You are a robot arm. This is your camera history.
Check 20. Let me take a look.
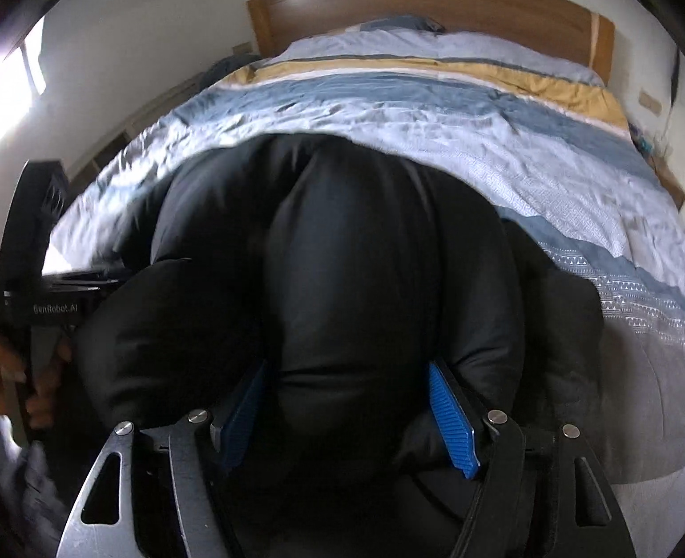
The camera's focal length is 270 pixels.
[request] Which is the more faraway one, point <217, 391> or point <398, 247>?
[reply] point <398, 247>
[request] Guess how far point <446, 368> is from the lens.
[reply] 95 millimetres
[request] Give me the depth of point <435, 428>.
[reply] 89 millimetres
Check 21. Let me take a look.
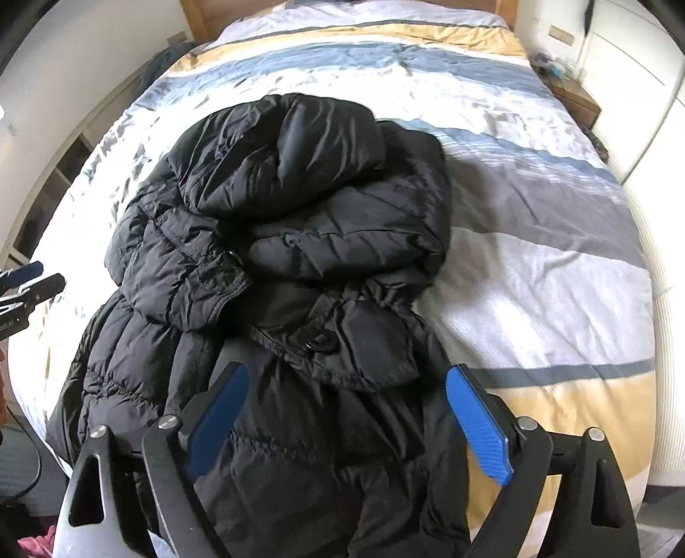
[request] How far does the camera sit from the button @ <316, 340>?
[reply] 238 millimetres
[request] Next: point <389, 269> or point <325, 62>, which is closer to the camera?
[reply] point <389, 269>
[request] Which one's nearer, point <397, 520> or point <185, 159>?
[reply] point <397, 520>
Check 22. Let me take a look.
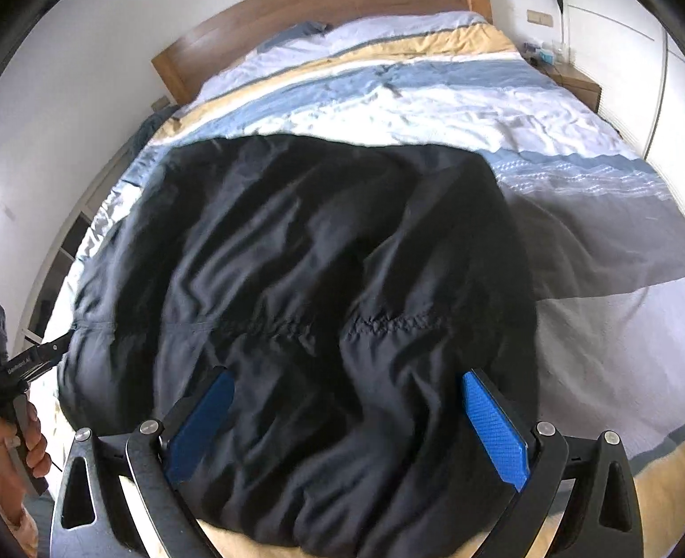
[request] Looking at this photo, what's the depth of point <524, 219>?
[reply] 243 millimetres
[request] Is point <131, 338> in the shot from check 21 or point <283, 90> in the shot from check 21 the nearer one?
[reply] point <131, 338> in the shot from check 21
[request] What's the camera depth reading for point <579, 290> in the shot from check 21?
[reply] 289 millimetres
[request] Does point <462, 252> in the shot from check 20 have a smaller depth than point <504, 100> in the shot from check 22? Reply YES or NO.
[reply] YES
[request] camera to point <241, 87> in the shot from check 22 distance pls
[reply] 934 millimetres
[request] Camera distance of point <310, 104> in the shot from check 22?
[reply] 593 millimetres
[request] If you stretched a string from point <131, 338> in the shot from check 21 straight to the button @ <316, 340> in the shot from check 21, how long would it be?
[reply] 239 millimetres
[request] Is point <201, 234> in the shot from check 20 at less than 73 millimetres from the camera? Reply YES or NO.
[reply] NO
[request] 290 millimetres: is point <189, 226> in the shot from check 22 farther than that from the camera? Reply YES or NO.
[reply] NO
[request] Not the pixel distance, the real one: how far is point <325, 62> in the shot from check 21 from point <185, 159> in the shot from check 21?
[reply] 603 millimetres
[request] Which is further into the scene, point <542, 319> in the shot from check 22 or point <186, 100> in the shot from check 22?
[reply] point <186, 100> in the shot from check 22
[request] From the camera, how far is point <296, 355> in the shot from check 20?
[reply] 101 millimetres
